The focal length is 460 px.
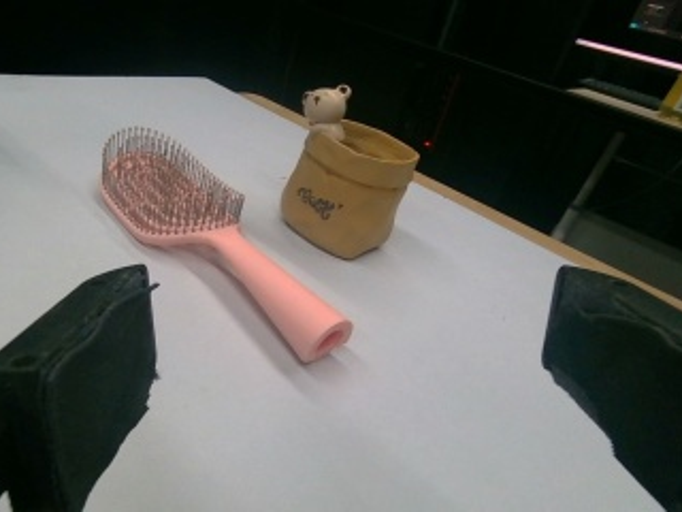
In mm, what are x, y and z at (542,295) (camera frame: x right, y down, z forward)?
(156, 31, 372)

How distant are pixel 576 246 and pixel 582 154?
31.7 cm

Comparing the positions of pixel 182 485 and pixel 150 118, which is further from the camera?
pixel 150 118

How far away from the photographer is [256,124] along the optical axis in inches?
21.42

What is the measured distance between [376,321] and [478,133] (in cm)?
173.1

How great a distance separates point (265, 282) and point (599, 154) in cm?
159.7

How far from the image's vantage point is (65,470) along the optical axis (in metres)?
0.059

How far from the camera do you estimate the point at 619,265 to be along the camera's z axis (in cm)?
162.6

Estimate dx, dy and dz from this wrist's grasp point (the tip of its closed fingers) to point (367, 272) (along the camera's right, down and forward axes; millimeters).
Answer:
(17, 5, 217)

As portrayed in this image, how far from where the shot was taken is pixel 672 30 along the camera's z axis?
1.352 metres

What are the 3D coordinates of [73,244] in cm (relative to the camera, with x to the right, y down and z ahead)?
(-15.7, -0.7, 26.1)

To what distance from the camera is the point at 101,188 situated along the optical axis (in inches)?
12.45

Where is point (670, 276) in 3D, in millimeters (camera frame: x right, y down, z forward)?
(1050, 65, 1553)

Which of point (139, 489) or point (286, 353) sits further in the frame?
point (286, 353)

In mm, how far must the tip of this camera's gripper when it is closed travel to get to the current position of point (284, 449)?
109

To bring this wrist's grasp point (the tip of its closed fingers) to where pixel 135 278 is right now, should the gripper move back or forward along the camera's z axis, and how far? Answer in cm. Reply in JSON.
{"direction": "back", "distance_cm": 3.1}

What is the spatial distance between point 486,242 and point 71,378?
1.353 ft

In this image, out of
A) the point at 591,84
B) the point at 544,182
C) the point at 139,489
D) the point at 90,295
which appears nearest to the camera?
the point at 90,295

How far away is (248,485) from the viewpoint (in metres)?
0.172

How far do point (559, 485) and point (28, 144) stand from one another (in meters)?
0.417

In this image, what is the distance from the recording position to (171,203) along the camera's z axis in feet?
0.973

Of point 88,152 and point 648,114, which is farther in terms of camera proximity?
point 648,114

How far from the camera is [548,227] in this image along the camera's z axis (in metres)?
1.715

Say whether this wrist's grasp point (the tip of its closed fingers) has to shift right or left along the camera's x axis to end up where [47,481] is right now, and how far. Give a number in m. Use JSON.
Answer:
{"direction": "left", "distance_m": 0.039}

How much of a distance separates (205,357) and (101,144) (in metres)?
0.263

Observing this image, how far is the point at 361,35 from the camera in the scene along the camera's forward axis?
138.2 cm

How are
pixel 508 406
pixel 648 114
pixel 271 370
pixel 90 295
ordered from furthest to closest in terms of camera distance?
pixel 648 114, pixel 508 406, pixel 271 370, pixel 90 295
